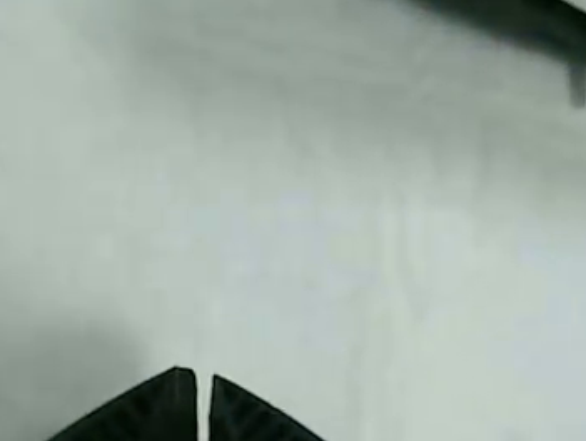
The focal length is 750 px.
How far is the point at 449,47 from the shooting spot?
17.6cm

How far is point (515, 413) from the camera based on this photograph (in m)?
0.160

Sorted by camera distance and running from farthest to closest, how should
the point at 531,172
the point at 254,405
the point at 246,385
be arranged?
the point at 531,172 → the point at 246,385 → the point at 254,405

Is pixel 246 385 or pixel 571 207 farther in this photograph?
pixel 571 207

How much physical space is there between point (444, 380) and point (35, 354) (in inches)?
3.24

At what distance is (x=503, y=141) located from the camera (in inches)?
6.88

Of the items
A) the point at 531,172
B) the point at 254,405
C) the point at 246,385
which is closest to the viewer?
the point at 254,405

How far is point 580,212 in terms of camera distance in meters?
0.177

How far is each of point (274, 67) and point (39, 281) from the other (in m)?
0.066

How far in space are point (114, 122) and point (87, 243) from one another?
25mm

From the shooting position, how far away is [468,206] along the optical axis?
0.552ft

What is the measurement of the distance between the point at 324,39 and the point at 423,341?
2.67 inches

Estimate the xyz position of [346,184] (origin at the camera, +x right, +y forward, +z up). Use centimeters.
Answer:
(1.1, 16.0, 0.7)

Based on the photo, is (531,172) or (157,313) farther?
(531,172)

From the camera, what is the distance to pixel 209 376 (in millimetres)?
142

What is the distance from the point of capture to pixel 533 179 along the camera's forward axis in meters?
0.175

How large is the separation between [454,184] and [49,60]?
0.088m

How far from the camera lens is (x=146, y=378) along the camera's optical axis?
0.138 m

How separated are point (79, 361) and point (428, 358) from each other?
0.071 meters

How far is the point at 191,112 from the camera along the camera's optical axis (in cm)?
15.4

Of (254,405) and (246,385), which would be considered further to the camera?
(246,385)

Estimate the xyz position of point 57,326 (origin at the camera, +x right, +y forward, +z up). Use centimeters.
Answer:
(-4.3, 13.5, -1.9)

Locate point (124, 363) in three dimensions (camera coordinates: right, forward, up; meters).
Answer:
(-0.032, 0.137, -0.027)
